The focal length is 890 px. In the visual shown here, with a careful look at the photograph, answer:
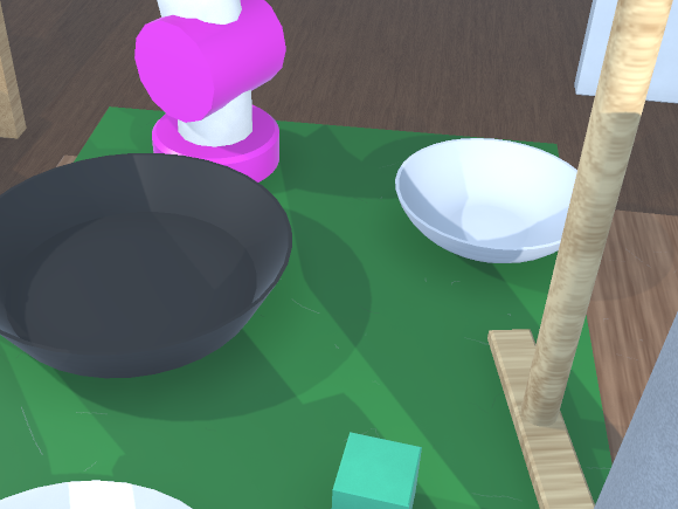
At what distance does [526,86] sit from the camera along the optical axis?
2.471 metres

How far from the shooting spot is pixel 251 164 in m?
0.766

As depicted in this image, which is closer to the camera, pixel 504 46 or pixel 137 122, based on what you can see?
pixel 137 122

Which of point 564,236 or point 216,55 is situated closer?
point 564,236

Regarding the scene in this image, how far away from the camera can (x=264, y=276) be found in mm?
662

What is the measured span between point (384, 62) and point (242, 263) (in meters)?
1.959

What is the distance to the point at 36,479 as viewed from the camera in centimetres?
52.8

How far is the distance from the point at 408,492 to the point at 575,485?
0.112 m

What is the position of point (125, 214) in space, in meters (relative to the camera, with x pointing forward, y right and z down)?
(0.737, -0.178, -0.033)

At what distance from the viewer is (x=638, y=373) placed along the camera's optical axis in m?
0.618

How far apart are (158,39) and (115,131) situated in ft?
0.547

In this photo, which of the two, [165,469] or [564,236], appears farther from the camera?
[165,469]

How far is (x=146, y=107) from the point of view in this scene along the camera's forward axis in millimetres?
2301

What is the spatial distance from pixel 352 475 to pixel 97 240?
327 mm

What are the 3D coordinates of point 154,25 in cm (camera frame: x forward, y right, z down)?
(70.4, -14.6, -18.2)

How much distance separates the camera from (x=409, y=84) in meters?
2.452

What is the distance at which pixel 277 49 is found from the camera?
0.754 m
